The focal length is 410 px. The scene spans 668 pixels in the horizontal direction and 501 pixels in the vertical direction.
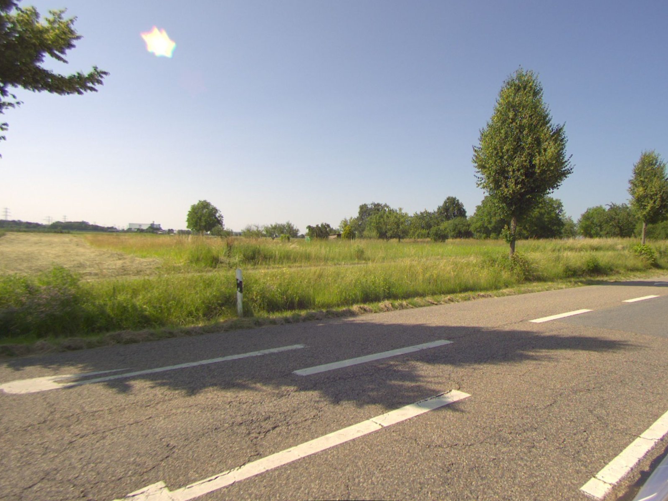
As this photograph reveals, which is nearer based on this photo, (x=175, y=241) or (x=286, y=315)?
(x=286, y=315)

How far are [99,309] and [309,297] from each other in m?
5.09

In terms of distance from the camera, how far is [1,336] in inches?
283

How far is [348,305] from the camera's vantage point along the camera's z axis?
482 inches

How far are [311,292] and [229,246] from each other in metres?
6.95

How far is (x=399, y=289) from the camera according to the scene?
13.6 m

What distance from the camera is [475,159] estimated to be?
64.1 feet

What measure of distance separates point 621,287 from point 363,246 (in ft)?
37.6

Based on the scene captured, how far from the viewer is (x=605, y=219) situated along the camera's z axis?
69141mm

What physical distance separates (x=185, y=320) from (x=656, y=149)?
35959 millimetres

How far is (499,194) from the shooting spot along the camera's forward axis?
19.6m

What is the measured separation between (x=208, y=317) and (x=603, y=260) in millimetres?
26148

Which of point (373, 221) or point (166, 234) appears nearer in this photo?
point (166, 234)

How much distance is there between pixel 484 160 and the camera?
19.2m

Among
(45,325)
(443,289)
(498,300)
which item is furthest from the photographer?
(443,289)

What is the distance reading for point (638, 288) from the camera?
53.3ft

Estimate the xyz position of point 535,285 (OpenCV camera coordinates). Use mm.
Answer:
(8673, 1453, 17515)

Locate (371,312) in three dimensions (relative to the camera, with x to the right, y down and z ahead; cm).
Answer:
(94, 146, 1011)

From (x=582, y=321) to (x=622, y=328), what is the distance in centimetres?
85

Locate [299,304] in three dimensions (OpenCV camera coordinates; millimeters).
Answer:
(-926, 1433, 11439)

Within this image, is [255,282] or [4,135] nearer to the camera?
[4,135]

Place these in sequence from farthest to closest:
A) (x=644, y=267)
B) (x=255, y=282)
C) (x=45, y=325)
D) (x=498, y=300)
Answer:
1. (x=644, y=267)
2. (x=498, y=300)
3. (x=255, y=282)
4. (x=45, y=325)

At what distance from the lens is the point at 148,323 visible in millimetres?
8758
